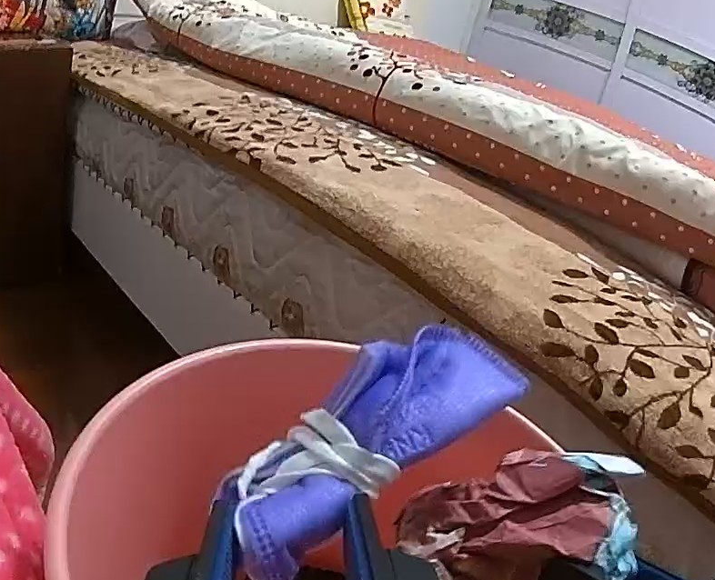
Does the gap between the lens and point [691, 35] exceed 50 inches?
yes
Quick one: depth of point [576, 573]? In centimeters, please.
about 13.1 centimeters
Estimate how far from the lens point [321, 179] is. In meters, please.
about 0.604 meters
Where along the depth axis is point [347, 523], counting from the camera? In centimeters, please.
about 10.7 centimeters
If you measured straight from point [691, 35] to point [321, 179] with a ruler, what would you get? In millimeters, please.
about 2402 millimeters
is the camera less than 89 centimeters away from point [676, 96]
no
